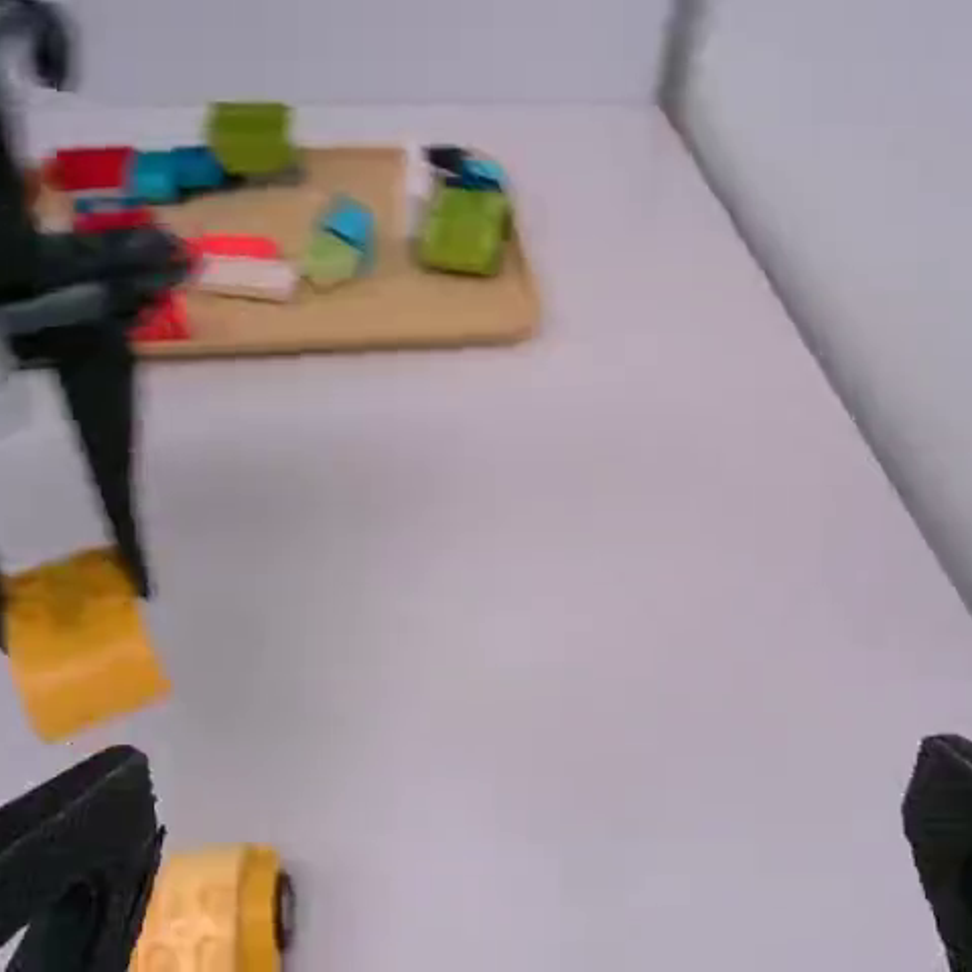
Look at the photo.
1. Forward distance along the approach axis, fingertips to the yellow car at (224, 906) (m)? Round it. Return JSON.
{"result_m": 0.11}
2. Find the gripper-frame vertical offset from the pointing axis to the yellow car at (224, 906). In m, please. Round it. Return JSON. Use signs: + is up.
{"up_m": -0.18}
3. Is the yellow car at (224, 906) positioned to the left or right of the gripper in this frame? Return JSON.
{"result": "left"}
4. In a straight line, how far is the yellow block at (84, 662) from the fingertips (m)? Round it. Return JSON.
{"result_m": 0.16}
